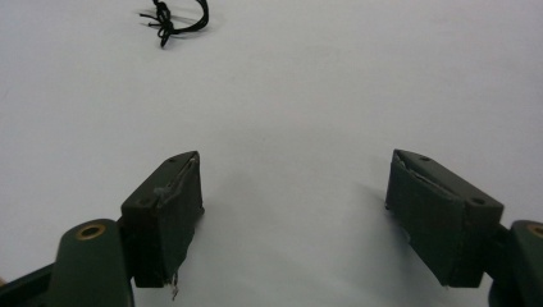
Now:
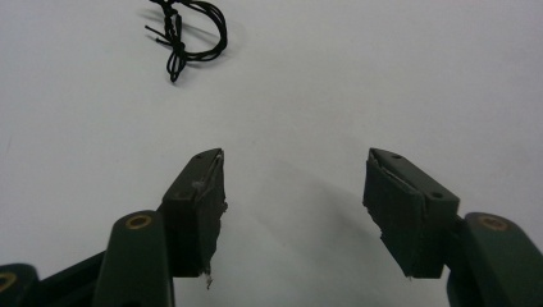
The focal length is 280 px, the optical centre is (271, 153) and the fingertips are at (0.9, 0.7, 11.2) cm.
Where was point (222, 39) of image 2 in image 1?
[204, 14]
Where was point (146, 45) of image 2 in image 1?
[139, 27]
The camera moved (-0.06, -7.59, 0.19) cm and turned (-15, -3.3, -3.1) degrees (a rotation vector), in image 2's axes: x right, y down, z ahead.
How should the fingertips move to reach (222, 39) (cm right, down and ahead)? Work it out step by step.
Same point in image 1: (204, 14)
Lens distortion: small
Corrected for the turn = (204, 14) rotated by (15, 3.3, 3.1) degrees = (221, -95)
Shift in y = -95 - 39 = -134 px
Pixels from centre = -95 - 153 = -248 px
Depth = (focal length × move down - pixels from centre × move ahead) / shift = (280 × (-7.59) - (-248) × 0.19) / (-134) = (-2125.2 - (-47.12)) / (-134) = -2078.08 / (-134) = 15.5 cm
Right of the camera = (x - centre x) × depth / focal length = (222 - 271) × 15.5 / 280 = -2.7 cm
Down from the camera = (y - centre y) × depth / focal length = (39 - 153) × 15.5 / 280 = -6.3 cm
From the fingertips = (right, down, depth) - fingertips = (-2.7, -6.3, 15.5) - (0.9, 0.7, 11.2) = (-3.6, -7.0, 4.3) cm
Would the fingertips close on that exact spot? no
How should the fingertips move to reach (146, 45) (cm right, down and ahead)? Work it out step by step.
Same point in image 1: (139, 27)
Lens distortion: small
Corrected for the turn = (139, 27) rotated by (15, 3.3, 3.1) degrees = (147, -78)
Shift in y = -78 - 45 = -123 px
Pixels from centre = -78 - 153 = -231 px
Depth = (focal length × move down - pixels from centre × move ahead) / shift = (280 × (-7.59) - (-231) × 0.19) / (-123) = (-2125.2 - (-43.89)) / (-123) = -2081.31 / (-123) = 16.9 cm
Right of the camera = (x - centre x) × depth / focal length = (146 - 271) × 16.9 / 280 = -7.5 cm
Down from the camera = (y - centre y) × depth / focal length = (45 - 153) × 16.9 / 280 = -6.5 cm
From the fingertips = (right, down, depth) - fingertips = (-7.5, -6.5, 16.9) - (0.9, 0.7, 11.2) = (-8.4, -7.2, 5.7) cm
Would the fingertips close on that exact spot? no
